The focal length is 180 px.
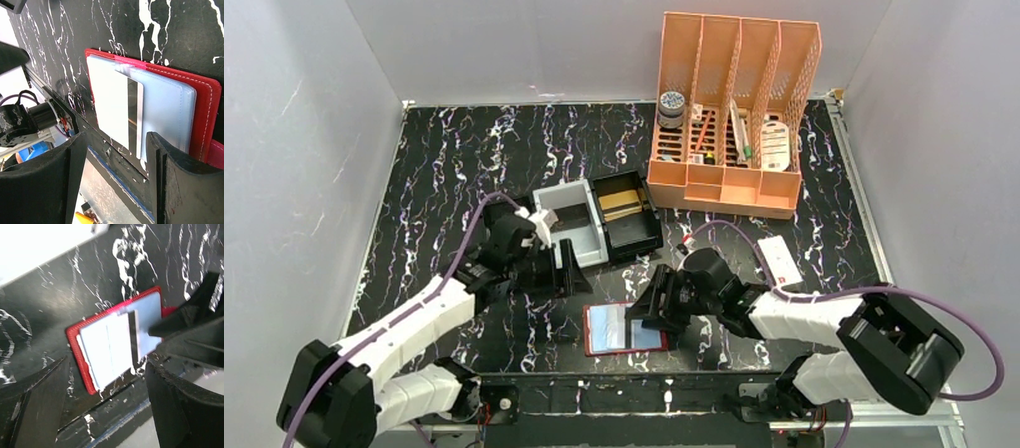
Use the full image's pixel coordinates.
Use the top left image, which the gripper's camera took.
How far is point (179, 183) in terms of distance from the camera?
6.4 cm

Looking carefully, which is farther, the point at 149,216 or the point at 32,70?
the point at 32,70

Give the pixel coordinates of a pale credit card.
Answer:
(114, 105)

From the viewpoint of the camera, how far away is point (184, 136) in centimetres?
12.1

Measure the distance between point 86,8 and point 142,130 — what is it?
131 millimetres

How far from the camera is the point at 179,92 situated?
0.11 metres

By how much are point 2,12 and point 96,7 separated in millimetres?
532

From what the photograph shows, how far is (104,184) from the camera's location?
1.288 feet

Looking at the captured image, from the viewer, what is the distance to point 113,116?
0.654ft

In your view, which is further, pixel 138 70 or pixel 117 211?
pixel 117 211

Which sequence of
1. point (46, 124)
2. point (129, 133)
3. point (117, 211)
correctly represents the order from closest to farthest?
1. point (129, 133)
2. point (117, 211)
3. point (46, 124)

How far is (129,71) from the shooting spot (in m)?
0.15

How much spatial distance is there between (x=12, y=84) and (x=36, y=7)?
17.40 inches

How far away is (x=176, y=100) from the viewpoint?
0.12m

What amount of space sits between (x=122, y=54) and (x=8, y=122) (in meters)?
0.32

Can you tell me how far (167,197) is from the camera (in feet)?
0.26

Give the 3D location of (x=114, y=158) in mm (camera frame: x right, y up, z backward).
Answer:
(4, -72, -287)

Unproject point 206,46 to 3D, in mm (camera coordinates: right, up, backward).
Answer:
(52, 36, -96)
